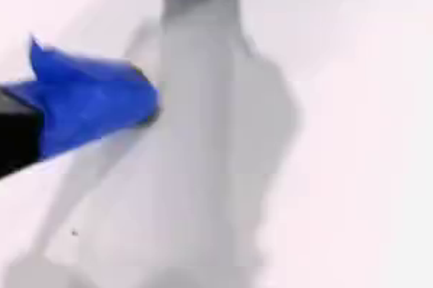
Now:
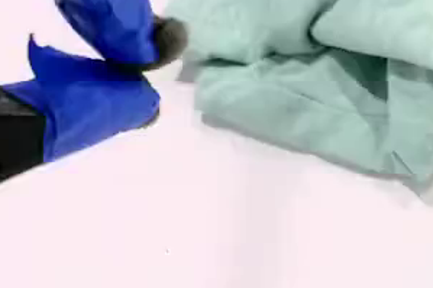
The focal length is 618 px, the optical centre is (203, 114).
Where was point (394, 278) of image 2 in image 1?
out of view
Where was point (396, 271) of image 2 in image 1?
out of view
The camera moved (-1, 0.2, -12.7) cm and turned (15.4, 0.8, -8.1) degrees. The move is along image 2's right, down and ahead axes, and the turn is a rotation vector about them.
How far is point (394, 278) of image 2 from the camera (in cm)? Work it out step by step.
Same point in image 1: out of view, so can't triangulate
Depth by eye ≈ 18.4 cm
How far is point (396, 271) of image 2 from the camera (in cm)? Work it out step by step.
Same point in image 1: out of view, so can't triangulate
Depth by eye ≈ 18.5 cm
